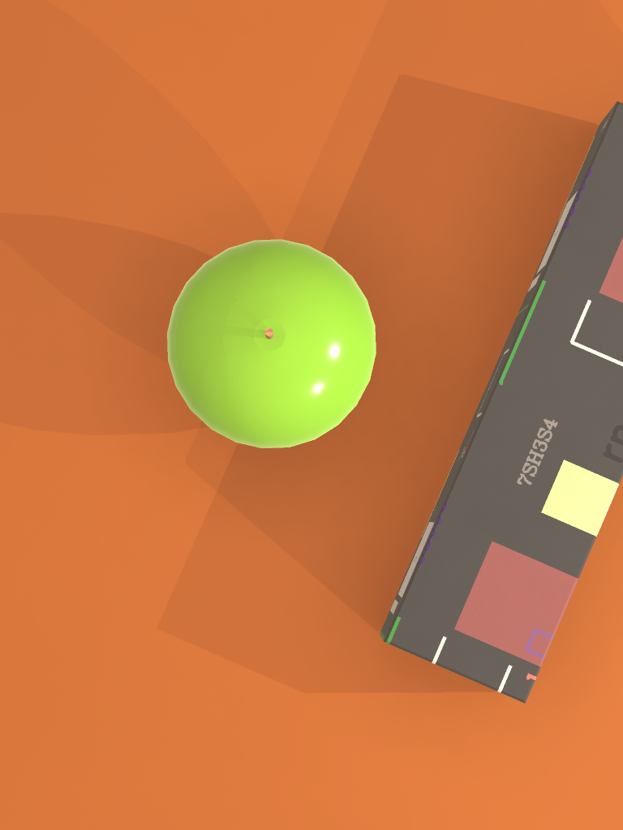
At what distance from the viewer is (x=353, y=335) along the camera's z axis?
1.825 ft

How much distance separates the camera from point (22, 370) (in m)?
0.608

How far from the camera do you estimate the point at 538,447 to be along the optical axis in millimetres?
570

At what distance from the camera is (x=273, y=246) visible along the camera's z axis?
1.847 feet

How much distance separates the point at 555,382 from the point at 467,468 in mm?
40

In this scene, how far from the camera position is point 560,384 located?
1.875 feet

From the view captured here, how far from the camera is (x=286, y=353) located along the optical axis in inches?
21.51

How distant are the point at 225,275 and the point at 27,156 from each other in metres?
0.101

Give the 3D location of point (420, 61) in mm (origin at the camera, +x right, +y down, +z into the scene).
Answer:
(38, -122, 613)

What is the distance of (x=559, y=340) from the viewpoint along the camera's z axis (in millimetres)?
572

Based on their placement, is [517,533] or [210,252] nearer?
[517,533]

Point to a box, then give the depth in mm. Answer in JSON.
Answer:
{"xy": [531, 456], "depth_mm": 570}

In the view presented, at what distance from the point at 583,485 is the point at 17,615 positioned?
7.67 inches

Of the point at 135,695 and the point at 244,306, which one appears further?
the point at 135,695

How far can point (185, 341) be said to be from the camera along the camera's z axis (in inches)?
21.93

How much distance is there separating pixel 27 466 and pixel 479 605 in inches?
6.33

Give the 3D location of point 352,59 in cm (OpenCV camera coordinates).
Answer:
(1.4, -12.2, 61.4)
